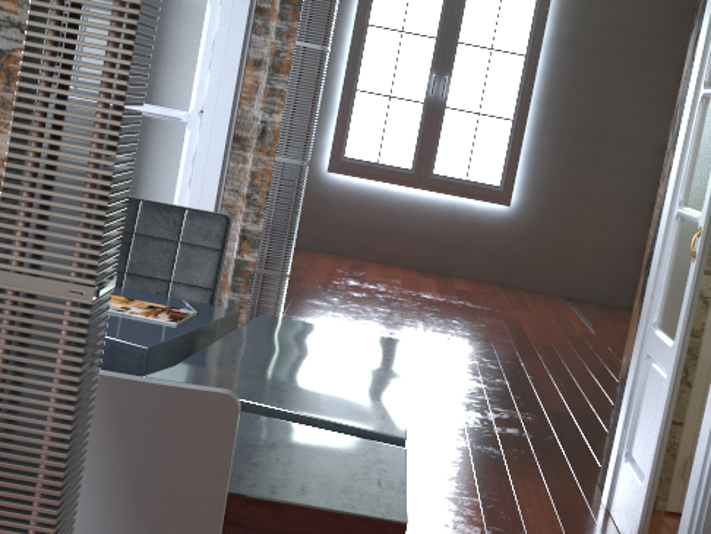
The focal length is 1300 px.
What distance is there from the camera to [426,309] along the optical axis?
897 cm

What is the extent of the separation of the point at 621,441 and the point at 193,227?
1.87 m

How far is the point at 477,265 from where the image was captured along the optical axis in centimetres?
1113

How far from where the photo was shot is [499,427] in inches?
231

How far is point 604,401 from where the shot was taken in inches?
271

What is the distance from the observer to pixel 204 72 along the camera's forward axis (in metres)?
4.49

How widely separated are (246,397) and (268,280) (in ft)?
5.56

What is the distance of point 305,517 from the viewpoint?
2.19 meters

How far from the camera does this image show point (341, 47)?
10946 mm

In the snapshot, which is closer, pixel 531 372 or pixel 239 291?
pixel 239 291

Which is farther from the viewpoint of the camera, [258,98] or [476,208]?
[476,208]

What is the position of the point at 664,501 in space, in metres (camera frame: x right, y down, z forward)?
(1.20, 0.91, 4.96)

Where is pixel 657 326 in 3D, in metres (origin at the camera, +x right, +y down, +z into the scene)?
(1.10, 0.22, 4.65)

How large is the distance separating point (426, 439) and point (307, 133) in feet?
5.19

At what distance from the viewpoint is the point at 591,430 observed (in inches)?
242

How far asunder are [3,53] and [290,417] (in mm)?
1534

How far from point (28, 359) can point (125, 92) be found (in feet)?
0.98

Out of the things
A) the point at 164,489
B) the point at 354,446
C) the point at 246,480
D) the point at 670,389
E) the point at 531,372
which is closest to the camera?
the point at 164,489

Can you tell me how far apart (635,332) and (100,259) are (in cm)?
387

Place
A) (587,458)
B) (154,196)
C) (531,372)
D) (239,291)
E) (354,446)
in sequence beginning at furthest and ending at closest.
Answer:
(531,372), (587,458), (154,196), (239,291), (354,446)

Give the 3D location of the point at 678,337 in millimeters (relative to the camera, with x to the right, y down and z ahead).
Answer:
(1074, 234, 4255)

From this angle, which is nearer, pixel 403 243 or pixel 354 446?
pixel 354 446

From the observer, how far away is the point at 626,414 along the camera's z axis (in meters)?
4.80
